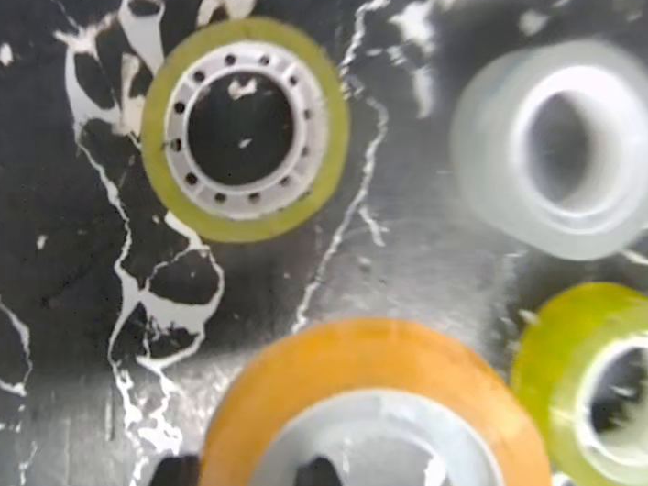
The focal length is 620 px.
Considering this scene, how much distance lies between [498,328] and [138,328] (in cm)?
9.2

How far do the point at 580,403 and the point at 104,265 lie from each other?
118mm

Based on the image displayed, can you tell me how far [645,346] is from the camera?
179 millimetres

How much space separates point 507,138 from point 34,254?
0.112m

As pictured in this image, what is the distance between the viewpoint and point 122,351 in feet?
0.490

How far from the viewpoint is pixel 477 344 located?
0.562 ft

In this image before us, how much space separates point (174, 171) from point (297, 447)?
6.1cm

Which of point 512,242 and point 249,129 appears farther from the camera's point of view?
point 512,242

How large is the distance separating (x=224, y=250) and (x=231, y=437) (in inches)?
2.49

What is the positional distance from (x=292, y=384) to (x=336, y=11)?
3.42 inches

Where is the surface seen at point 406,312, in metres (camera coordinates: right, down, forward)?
(0.020, 0.015, 0.165)

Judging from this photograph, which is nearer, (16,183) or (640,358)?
(16,183)

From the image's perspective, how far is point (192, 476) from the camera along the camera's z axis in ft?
0.302

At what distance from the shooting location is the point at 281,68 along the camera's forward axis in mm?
132

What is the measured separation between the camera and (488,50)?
0.509 ft

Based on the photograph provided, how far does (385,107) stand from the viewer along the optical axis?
15.2 centimetres

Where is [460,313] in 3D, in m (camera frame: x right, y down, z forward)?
(0.034, 0.015, 0.168)

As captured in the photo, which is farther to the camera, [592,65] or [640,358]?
[640,358]

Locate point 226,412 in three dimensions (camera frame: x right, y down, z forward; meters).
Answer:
(-0.015, 0.022, 0.094)

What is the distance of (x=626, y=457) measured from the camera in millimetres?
174

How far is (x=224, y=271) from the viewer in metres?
0.151
